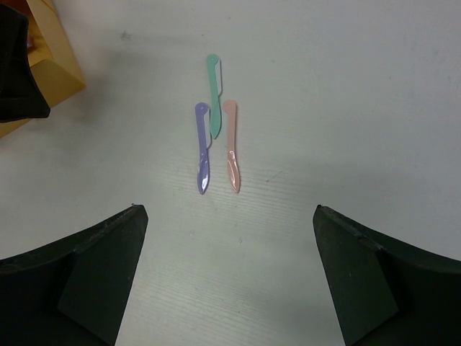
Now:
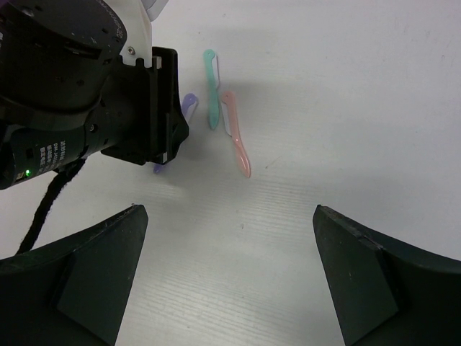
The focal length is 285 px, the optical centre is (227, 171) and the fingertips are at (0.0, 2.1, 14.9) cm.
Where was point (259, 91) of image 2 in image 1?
[262, 102]
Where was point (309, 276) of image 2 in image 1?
[302, 271]
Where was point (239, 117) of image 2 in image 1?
[239, 128]
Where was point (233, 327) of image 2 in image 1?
[228, 321]
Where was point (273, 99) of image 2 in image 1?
[275, 111]
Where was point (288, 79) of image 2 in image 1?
[292, 91]
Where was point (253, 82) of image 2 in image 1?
[256, 92]
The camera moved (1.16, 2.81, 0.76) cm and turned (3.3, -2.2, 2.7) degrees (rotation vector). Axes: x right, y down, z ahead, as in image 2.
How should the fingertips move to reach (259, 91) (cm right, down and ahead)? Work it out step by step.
Match in image 1: (262, 102)
Lens distortion: small
With the camera's turn undone = (262, 102) rotated by (-3.3, 2.2, -2.7) degrees = (270, 117)
Disparity in y = 117 - 91 = 26 px
Pixels from centre = 117 - 171 = -54 px
Depth = (focal length * move down - pixels from centre * move ahead) / disparity = (285 * 2.81 - (-54) * 0.76) / 26 = (800.85 - (-41.04)) / 26 = 841.89 / 26 = 32.4 cm
Right of the camera = (x - centre x) * depth / focal length = (259 - 227) * 32.4 / 285 = 3.6 cm
Down from the camera = (y - centre y) * depth / focal length = (91 - 171) * 32.4 / 285 = -9.1 cm
From the fingertips = (right, down, depth) - fingertips = (3.6, -9.1, 32.4) - (0.0, 2.1, 14.9) = (3.6, -11.2, 17.5) cm
Between the fingers? no
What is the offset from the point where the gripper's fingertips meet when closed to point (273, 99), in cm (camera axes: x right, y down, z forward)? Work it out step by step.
Match in image 1: (275, 111)
Lens distortion: small
With the camera's turn undone = (275, 111) rotated by (-3.3, 2.2, -2.7) degrees = (283, 125)
Disparity in y = 125 - 99 = 26 px
Pixels from centre = 125 - 171 = -46 px
Depth = (focal length * move down - pixels from centre * move ahead) / disparity = (285 * 2.81 - (-46) * 0.76) / 26 = (800.85 - (-34.96)) / 26 = 835.81 / 26 = 32.1 cm
Right of the camera = (x - centre x) * depth / focal length = (273 - 227) * 32.1 / 285 = 5.2 cm
Down from the camera = (y - centre y) * depth / focal length = (99 - 171) * 32.1 / 285 = -8.1 cm
From the fingertips = (right, down, depth) - fingertips = (5.2, -8.1, 32.1) - (0.0, 2.1, 14.9) = (5.2, -10.2, 17.2) cm
Between the fingers? no
